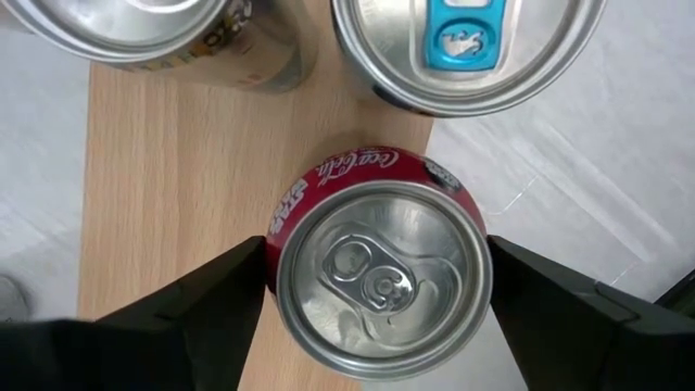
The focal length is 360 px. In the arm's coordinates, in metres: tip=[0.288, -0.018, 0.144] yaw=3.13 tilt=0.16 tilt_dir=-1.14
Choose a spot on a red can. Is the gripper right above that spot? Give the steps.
Red can: at (375, 276)
Where the gripper would land: (381, 255)
Error right in the image ≈ -0.002 m
Error up in the image ≈ 0.001 m
Image right, in the arm's axes = (cos(yaw), sin(yaw)) = (cos(3.13), sin(3.13)) = (-1.000, 0.012)
Image up, in the arm's axes = (-sin(yaw), cos(yaw)) = (-0.012, -1.000)
Move = error right × image right + error up × image up = -0.002 × (-1.000, 0.012) + 0.001 × (-0.012, -1.000) = (0.002, -0.001) m
Goal = tip + move = (0.288, -0.018) + (0.002, -0.001) = (0.290, -0.019) m
Length of the move = √(0.002² + (-0.001)²) = 0.002 m
Lined up (within 0.02 m)? 0.002 < 0.02, so yes
